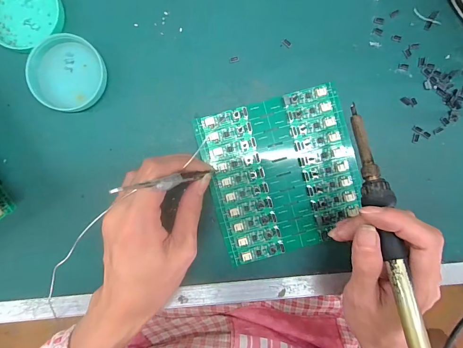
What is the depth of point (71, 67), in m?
0.270
